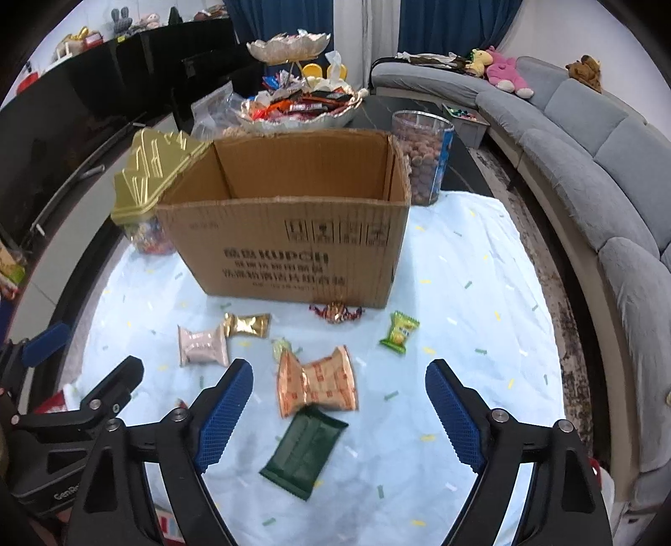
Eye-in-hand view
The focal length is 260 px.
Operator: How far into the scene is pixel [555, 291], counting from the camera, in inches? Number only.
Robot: 30.0
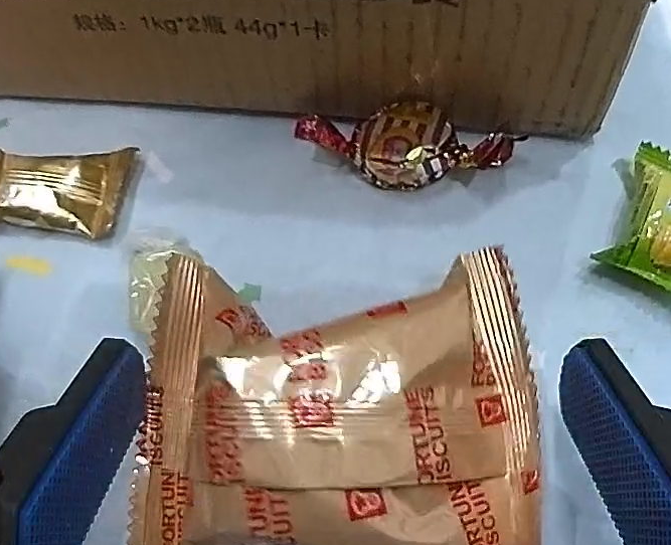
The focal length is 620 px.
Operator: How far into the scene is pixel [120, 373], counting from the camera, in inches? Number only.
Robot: 4.1
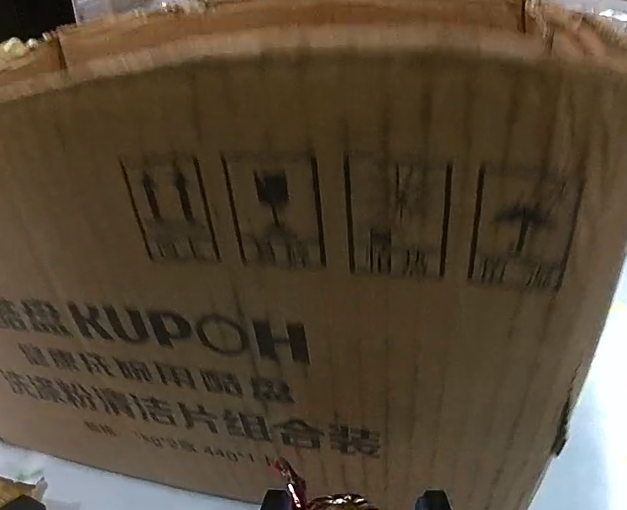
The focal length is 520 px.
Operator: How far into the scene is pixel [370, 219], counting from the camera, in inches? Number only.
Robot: 3.2
